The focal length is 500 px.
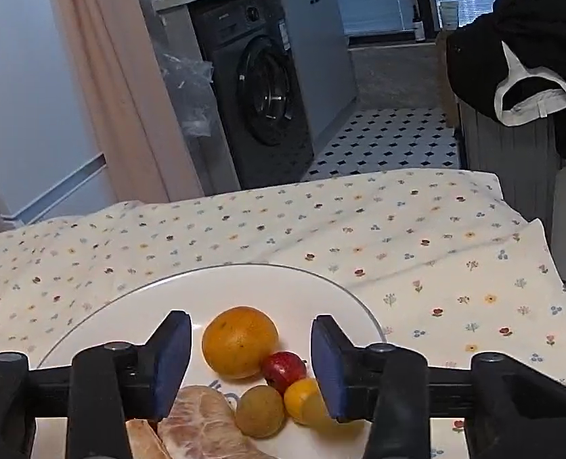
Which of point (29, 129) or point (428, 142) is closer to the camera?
point (29, 129)

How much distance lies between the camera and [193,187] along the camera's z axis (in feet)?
4.70

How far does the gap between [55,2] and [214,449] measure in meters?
1.17

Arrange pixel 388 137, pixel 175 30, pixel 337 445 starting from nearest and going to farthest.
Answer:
pixel 337 445 → pixel 175 30 → pixel 388 137

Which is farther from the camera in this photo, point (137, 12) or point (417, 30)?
point (417, 30)

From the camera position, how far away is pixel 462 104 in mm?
1109

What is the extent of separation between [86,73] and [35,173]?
289 mm

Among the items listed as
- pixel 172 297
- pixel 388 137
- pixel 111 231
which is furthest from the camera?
pixel 388 137

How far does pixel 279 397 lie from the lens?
247 mm

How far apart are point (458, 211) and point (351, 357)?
32.5 cm

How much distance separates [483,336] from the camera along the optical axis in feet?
0.91

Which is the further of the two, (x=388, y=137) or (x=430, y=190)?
(x=388, y=137)

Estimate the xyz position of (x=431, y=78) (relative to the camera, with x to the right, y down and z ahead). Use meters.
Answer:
(0.792, -0.785, 2.502)

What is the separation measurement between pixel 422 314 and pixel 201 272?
145mm

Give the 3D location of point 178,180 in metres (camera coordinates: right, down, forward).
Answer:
(-0.293, -0.138, 1.393)

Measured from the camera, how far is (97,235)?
1.640 feet

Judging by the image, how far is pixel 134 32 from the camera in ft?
3.96

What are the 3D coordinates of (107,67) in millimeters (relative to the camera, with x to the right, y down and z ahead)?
(-442, -409, 1179)

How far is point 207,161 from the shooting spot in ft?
5.37

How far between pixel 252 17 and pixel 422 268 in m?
1.69

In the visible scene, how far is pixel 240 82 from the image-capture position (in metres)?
1.74

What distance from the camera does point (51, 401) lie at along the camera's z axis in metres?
0.09

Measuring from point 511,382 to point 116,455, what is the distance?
0.223ft
